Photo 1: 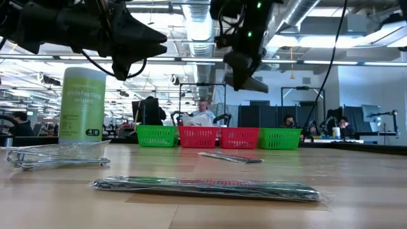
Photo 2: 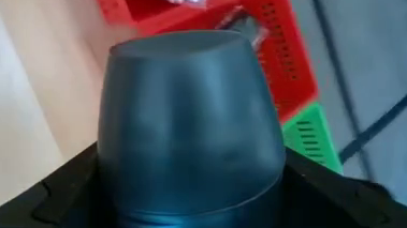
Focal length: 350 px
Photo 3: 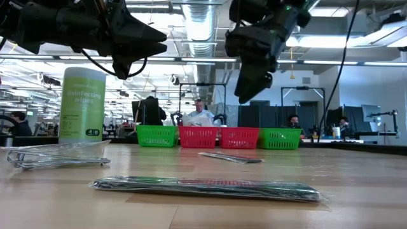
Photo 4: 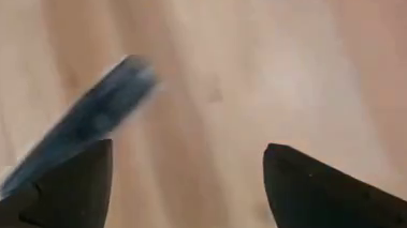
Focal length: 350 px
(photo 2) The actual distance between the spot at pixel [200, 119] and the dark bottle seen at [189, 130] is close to 0.3 centimetres.
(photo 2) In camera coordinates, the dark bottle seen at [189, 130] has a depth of 7.3 centimetres.
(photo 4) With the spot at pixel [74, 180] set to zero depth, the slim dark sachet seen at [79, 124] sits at 14.5 centimetres.
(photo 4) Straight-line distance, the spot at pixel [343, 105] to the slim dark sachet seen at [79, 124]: 16.2 centimetres.
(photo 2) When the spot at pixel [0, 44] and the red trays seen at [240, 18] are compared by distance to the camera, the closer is the spot at pixel [0, 44].
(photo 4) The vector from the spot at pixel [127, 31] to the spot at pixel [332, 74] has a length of 13.0 centimetres.
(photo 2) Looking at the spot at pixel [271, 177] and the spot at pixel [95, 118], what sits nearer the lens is the spot at pixel [271, 177].
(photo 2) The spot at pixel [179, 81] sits 7.3 centimetres from the camera.
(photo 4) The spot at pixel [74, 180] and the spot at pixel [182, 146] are 14.4 centimetres apart.
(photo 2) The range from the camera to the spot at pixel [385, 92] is 238.5 centimetres.
